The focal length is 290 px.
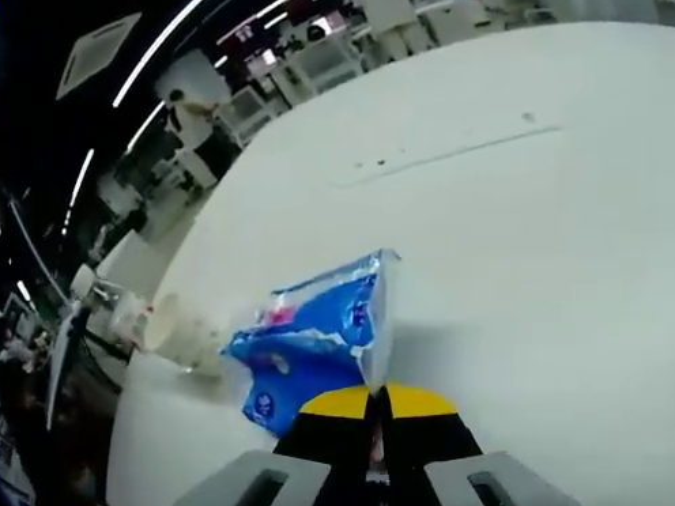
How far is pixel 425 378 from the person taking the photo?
0.167 meters

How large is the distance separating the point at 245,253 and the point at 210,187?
365.3 centimetres

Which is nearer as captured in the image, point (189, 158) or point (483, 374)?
point (483, 374)

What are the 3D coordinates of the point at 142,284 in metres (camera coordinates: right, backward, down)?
(-1.264, -1.549, 0.203)

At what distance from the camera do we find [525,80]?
0.319 meters

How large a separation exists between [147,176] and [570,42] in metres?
5.293

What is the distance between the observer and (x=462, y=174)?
26.7 centimetres

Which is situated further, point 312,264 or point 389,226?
point 312,264

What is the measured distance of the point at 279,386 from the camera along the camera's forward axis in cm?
16.0

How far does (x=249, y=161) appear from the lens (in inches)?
28.84

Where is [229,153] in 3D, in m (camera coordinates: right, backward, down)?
(-1.299, -3.111, -1.162)

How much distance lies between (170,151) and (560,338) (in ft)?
16.226

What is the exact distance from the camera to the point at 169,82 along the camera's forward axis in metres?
3.623

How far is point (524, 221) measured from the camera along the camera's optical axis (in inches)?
7.64

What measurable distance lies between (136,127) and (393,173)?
539.3 cm

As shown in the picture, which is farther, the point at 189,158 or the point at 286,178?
the point at 189,158

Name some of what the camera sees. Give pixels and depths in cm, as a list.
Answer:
- blue plastic tissue packet [310,342]: 13.1 cm

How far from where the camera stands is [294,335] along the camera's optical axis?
141 mm
